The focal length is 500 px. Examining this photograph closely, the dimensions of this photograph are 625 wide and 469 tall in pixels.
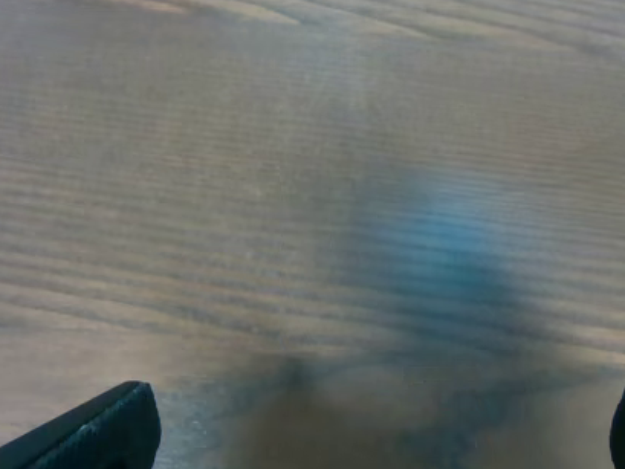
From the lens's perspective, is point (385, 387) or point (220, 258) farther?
point (220, 258)

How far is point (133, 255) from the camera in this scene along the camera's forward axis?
20.9 centimetres

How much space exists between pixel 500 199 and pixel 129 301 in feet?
0.527

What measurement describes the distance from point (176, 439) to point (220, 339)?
0.118ft

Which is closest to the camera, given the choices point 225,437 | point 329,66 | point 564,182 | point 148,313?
point 225,437

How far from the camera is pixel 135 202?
0.222 meters

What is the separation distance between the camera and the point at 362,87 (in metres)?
0.252

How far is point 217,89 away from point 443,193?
0.404 feet

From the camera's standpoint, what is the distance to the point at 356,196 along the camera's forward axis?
0.220 meters

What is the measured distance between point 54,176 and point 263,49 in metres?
0.118

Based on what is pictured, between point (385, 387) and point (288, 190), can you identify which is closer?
point (385, 387)

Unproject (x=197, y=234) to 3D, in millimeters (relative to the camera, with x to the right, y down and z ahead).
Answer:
(-46, 0, 213)

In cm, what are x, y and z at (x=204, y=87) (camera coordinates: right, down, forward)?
(-5.2, -7.3, 25.5)

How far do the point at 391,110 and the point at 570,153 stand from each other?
0.297 ft

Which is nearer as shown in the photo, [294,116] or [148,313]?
[148,313]

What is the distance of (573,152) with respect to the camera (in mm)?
229

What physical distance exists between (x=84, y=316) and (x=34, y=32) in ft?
0.548

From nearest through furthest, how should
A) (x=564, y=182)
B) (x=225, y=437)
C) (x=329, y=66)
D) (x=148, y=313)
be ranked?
(x=225, y=437), (x=148, y=313), (x=564, y=182), (x=329, y=66)

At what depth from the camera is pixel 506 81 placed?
0.253 metres

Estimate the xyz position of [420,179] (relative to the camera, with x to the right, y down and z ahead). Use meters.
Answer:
(0.050, -0.025, 0.223)

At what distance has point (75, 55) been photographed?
0.878ft

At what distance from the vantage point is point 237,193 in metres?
0.223

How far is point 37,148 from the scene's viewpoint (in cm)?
23.8
